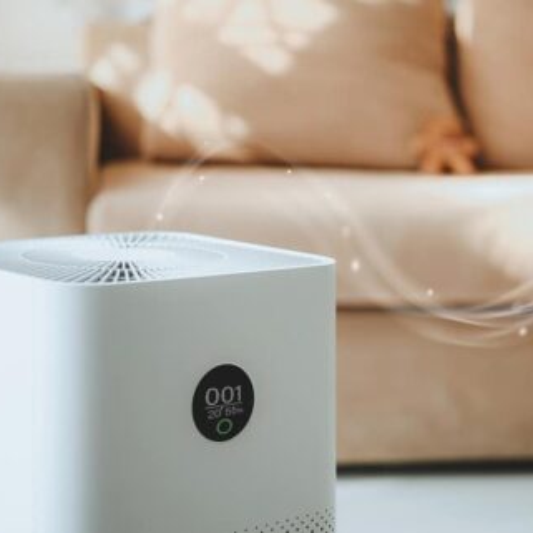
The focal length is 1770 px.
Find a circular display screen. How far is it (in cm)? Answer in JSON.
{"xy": [223, 402], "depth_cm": 128.6}
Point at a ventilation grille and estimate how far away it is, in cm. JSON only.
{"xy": [120, 258], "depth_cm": 133.3}
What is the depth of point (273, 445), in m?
1.32
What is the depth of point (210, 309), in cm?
127.5
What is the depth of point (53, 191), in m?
1.78
